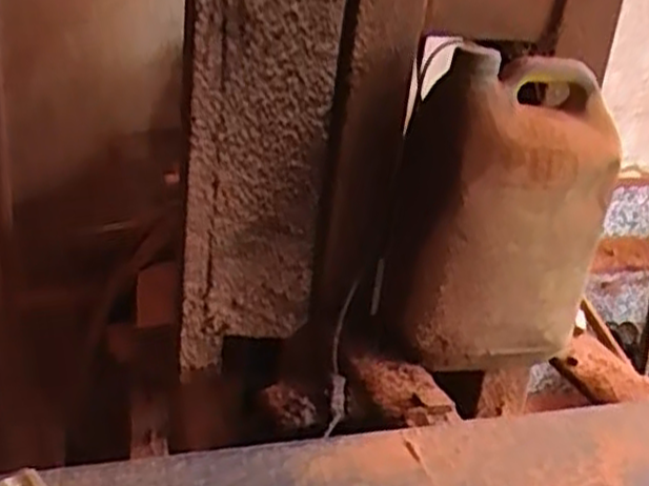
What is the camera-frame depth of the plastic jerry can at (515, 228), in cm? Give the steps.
Edge pixels: (527, 55), (477, 369)
Actual size across the line of sight ≈ 30.0 cm
Size in pixels = √((527 − 477)² + (369 − 55)²) = 318 px
Focal length ≈ 830 px
Depth = focal length × actual size ÷ size in pixels = 830 × 30.0 ÷ 318 = 78.3 cm
